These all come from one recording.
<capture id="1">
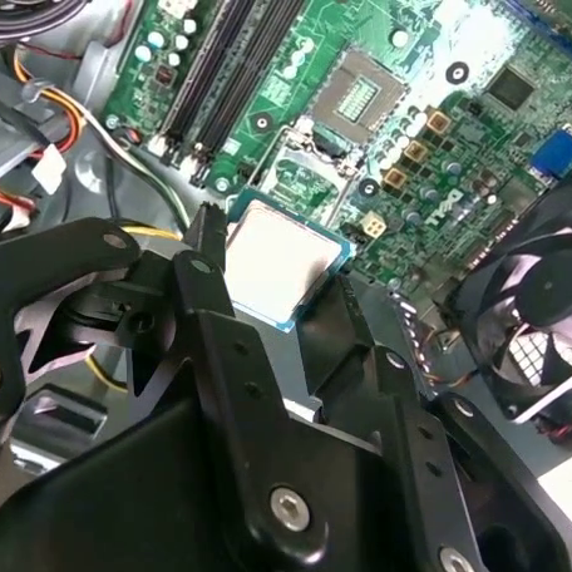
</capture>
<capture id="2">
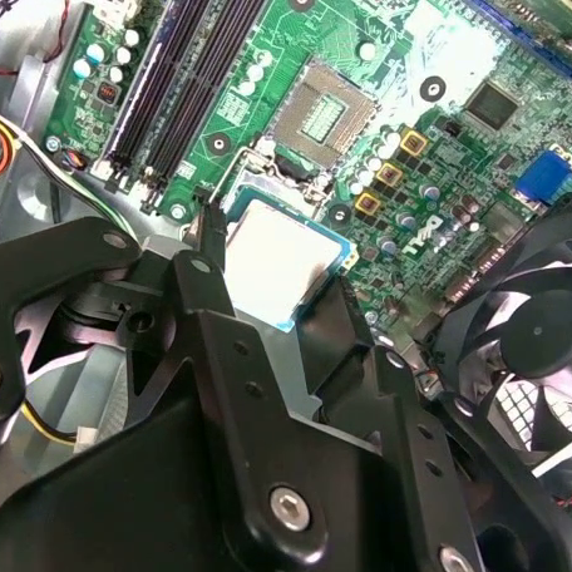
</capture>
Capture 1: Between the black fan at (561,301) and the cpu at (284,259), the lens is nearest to the cpu.
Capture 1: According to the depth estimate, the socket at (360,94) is 11 inches from the camera.
